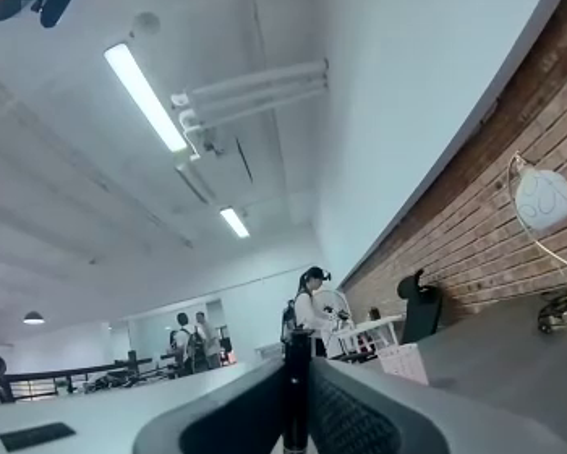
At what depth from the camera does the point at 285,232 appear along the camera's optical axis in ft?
18.852

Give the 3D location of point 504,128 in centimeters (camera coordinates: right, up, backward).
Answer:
(80.5, 37.8, -66.9)

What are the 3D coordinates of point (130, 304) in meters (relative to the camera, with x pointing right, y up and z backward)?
(-3.686, -1.787, -5.202)

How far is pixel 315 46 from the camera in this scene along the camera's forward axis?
76.73 inches

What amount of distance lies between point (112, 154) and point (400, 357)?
3.648m

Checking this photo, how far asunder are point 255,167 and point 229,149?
3.357 ft

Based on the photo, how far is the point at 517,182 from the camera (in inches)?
26.65

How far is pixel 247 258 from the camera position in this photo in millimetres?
5595

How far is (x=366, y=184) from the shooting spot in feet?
6.028

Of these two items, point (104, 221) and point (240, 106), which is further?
point (104, 221)

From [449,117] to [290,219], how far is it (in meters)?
4.715

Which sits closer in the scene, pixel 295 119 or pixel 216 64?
pixel 216 64

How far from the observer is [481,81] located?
1.929 ft

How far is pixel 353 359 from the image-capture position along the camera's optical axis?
158.3 cm

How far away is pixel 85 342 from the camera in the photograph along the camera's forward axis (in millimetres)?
4704

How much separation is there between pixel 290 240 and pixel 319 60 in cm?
418.2

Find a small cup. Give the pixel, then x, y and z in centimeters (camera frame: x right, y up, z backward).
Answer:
[400,360], at (23.9, -27.4, -42.5)

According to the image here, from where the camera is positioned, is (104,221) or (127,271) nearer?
(104,221)

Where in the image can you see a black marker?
[294, 446]
